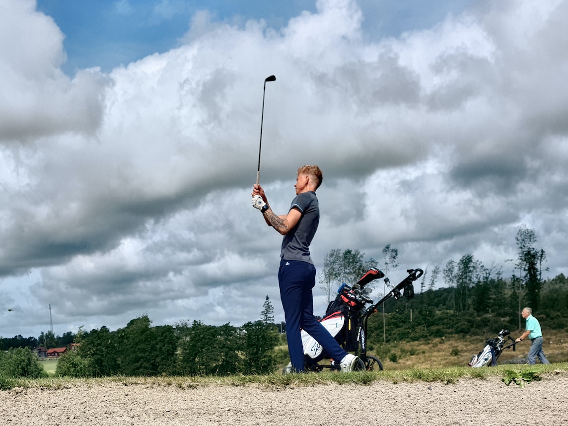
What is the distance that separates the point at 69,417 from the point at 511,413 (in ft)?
15.3

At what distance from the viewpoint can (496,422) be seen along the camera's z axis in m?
6.04

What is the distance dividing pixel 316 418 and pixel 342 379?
5.09 feet

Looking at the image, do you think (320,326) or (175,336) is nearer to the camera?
(320,326)

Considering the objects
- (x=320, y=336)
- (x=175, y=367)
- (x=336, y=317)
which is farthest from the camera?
(x=175, y=367)

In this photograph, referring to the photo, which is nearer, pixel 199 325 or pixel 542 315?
pixel 199 325

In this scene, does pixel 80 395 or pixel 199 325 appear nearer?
pixel 80 395

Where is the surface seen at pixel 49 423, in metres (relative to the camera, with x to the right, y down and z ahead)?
(-2.45, 2.19, 6.37)

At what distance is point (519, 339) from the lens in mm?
19540

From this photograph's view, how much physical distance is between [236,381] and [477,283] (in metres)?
70.7

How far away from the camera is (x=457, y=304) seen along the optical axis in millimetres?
77186

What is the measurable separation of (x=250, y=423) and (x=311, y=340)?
4.49m

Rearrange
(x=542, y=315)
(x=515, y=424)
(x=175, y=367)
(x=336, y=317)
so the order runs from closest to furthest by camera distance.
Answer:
(x=515, y=424)
(x=336, y=317)
(x=175, y=367)
(x=542, y=315)

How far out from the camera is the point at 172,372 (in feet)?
126

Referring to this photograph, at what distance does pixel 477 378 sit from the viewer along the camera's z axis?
8.00 metres

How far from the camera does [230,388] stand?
25.0ft

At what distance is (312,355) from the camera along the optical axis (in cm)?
1030

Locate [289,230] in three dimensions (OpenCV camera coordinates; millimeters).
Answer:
(79, 246, 8476)

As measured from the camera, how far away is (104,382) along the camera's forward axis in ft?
27.1

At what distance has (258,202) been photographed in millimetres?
8259

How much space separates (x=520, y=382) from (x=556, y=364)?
2483 mm

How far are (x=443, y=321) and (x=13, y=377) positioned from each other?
66815 millimetres

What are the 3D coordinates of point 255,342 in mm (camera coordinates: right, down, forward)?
(-2076, 9581, 45130)
